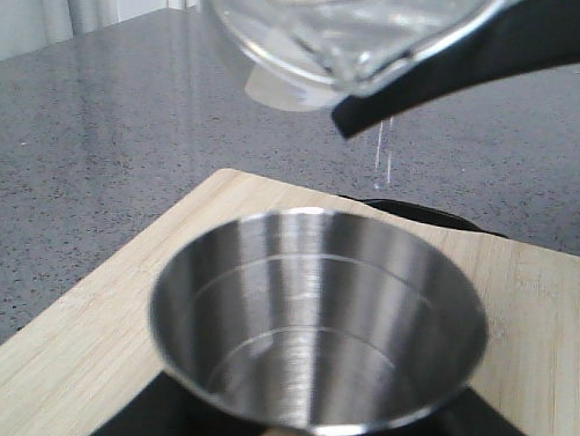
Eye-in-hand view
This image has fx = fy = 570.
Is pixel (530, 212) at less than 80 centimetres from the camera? Yes
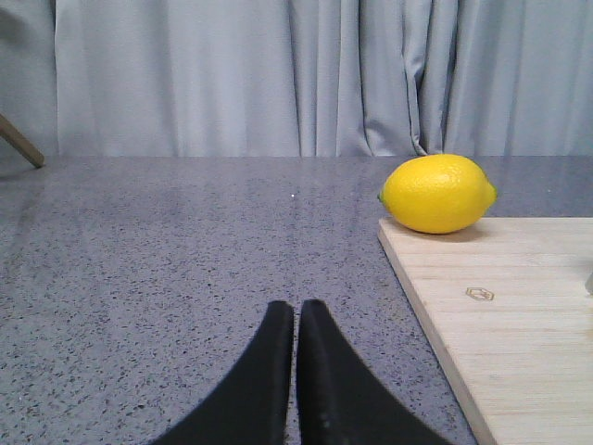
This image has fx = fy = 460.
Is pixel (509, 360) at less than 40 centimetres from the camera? Yes
